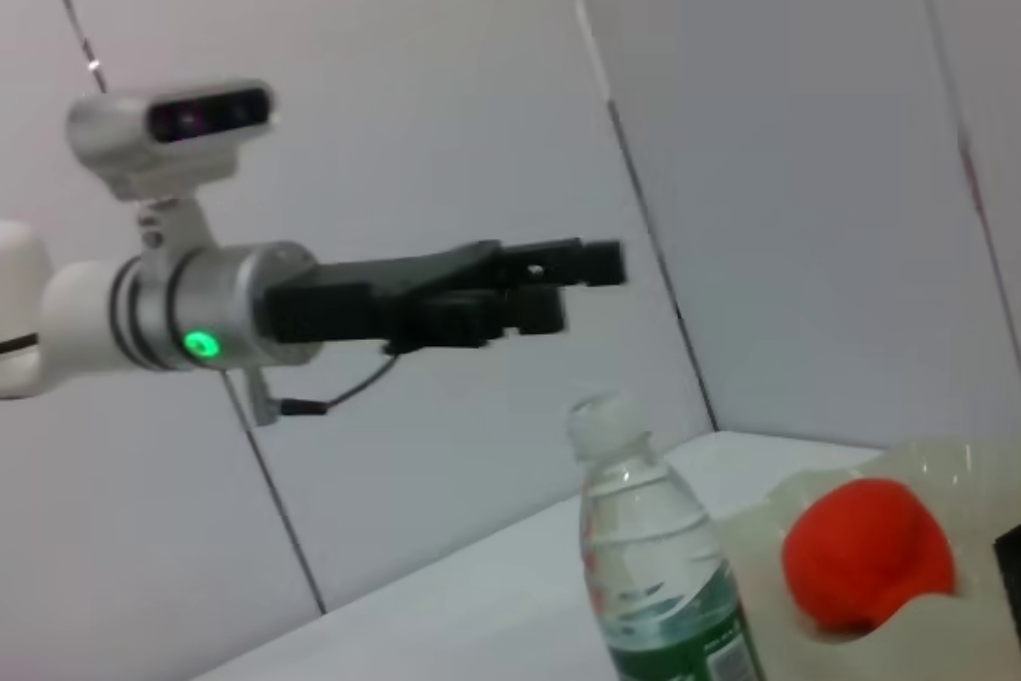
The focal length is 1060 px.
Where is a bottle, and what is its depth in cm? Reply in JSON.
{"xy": [678, 664], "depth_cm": 41.7}
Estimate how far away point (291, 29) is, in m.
0.830
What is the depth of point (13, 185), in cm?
76.1
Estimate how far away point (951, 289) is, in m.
0.669
